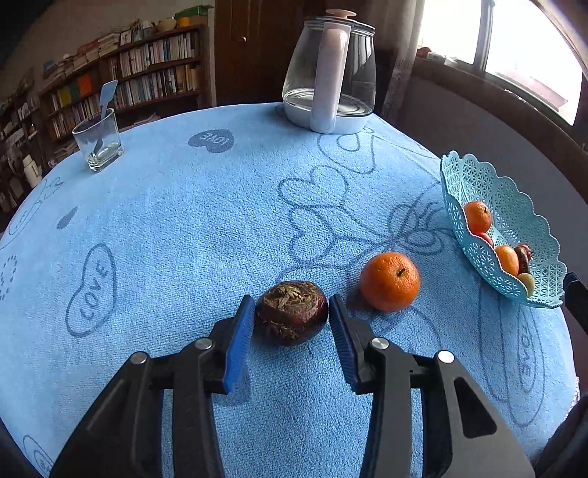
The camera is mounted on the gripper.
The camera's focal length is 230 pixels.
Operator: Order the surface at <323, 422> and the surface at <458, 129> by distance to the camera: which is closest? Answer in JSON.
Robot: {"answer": "surface at <323, 422>"}
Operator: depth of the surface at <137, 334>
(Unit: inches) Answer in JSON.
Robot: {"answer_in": 4.4}
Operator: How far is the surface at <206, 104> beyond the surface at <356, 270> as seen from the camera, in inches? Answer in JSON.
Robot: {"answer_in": 48.9}
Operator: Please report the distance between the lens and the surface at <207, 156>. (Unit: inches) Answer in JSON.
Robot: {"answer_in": 9.4}
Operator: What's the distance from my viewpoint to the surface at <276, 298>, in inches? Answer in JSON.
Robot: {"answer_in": 4.6}
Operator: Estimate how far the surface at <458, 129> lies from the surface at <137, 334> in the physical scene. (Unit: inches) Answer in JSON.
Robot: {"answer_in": 40.4}
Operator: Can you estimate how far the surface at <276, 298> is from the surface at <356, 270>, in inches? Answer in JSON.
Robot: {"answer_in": 2.7}
